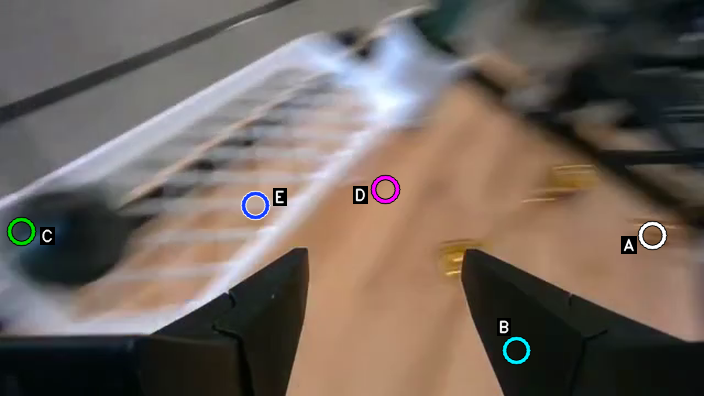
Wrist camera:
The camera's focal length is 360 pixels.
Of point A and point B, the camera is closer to point B.
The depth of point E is 44.5 centimetres.
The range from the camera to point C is 21.0 centimetres.
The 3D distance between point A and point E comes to 74.8 centimetres.
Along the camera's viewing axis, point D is 53.1 centimetres out.
